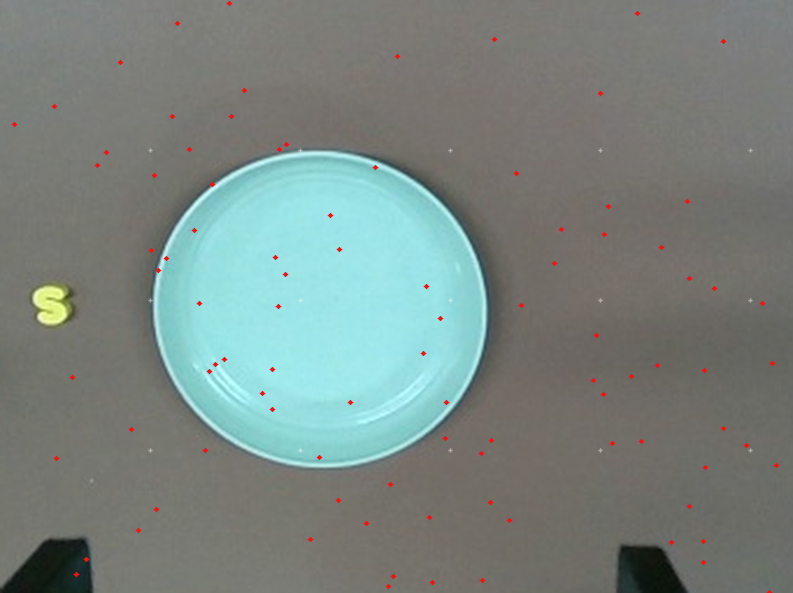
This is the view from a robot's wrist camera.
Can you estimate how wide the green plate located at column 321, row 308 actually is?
19.8 centimeters
